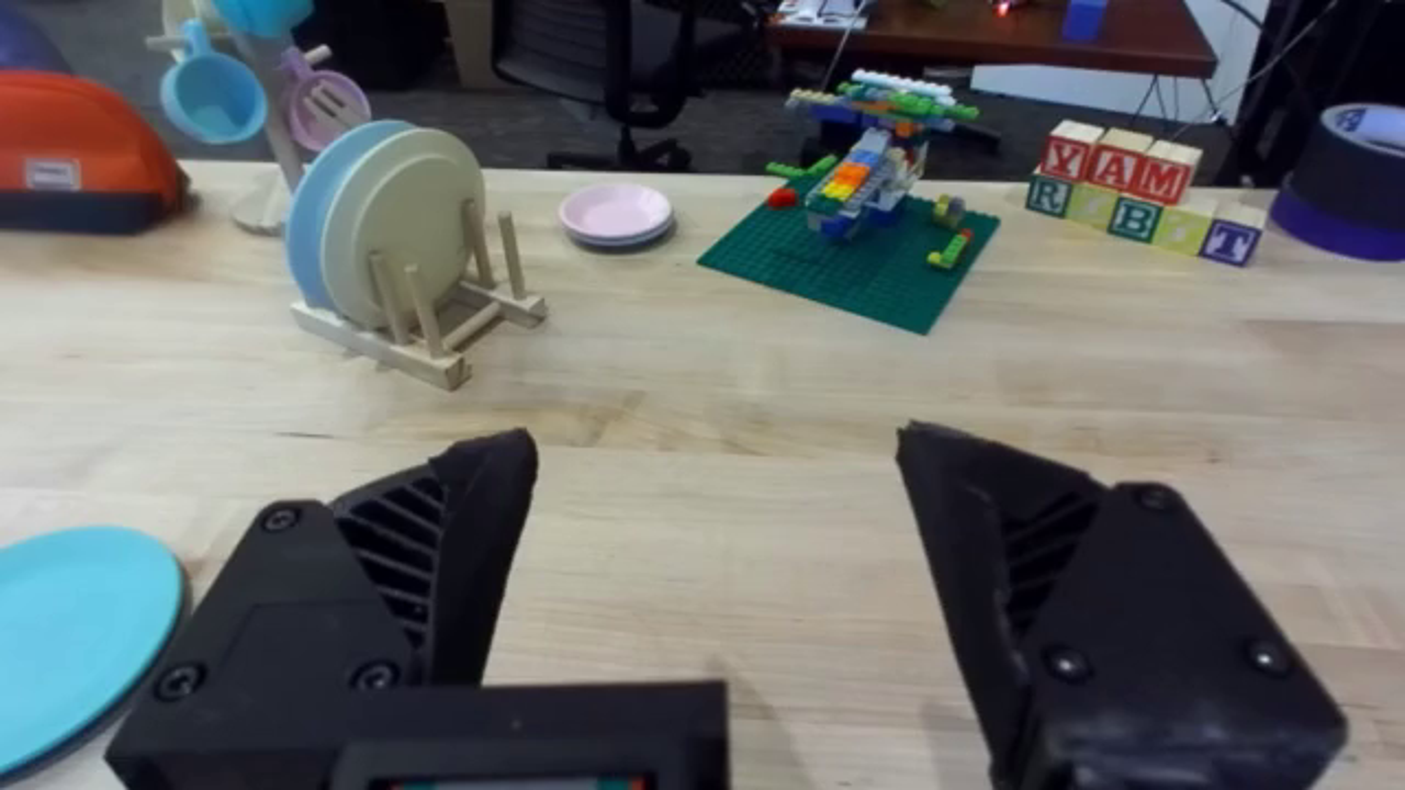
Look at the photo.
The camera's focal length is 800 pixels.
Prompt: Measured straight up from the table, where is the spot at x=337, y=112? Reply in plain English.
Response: It's 6 cm up.

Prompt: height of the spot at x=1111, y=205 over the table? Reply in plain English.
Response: It's 2 cm up.

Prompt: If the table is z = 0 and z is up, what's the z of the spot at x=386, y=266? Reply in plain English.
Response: It's 6 cm up.

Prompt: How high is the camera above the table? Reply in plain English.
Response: It's 29 cm up.

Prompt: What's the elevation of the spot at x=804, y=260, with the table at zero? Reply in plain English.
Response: It's 0 cm up.

